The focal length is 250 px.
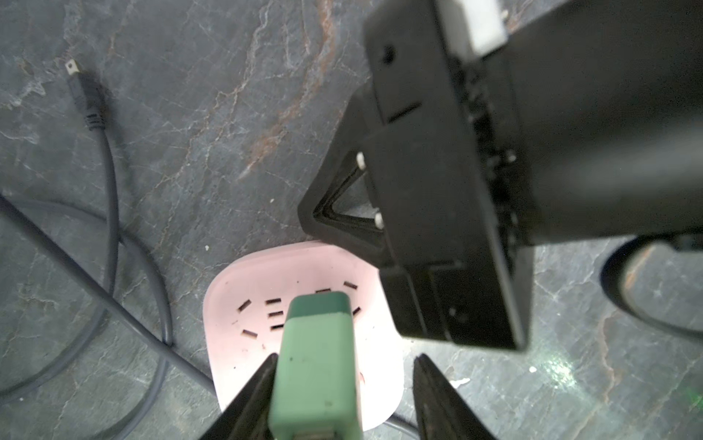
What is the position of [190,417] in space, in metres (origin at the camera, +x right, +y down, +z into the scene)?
(-0.100, 0.114, 0.154)

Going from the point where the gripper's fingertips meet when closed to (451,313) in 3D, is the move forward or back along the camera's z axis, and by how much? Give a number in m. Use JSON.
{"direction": "back", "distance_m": 0.047}

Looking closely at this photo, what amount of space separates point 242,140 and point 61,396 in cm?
18.0

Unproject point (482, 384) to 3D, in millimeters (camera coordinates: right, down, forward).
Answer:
(92, 104, 169)

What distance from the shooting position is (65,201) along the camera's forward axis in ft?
0.46

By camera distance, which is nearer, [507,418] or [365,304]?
[365,304]

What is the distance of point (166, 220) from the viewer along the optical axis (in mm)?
144

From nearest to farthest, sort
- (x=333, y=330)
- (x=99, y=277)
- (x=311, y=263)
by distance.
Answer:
(x=333, y=330)
(x=311, y=263)
(x=99, y=277)

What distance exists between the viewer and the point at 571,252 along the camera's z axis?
167mm

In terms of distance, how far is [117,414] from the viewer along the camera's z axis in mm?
150

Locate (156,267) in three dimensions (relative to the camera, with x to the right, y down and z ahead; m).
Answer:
(-0.114, 0.025, 0.146)

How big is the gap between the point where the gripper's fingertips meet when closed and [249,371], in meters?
0.06

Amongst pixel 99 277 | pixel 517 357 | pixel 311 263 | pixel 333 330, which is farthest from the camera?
pixel 517 357

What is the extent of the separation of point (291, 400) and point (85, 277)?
0.512 feet

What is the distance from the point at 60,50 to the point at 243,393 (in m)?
0.19

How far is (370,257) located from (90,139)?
0.17 metres

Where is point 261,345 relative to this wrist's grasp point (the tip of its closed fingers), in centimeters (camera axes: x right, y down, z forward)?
(-4.4, 0.8, 2.9)

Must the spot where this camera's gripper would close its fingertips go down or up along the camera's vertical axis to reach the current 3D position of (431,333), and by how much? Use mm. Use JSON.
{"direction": "up", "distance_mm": 28}

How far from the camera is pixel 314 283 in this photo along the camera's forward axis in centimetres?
12.4

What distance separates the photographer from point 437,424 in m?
0.07

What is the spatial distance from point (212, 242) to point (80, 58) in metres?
0.12

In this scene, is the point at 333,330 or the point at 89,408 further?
the point at 89,408

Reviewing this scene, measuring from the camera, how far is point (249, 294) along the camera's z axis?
12.2cm

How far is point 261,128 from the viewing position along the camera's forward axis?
14.5cm

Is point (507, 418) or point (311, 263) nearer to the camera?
point (311, 263)

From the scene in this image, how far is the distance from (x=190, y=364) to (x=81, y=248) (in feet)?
0.29

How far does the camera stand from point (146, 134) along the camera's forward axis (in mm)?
140
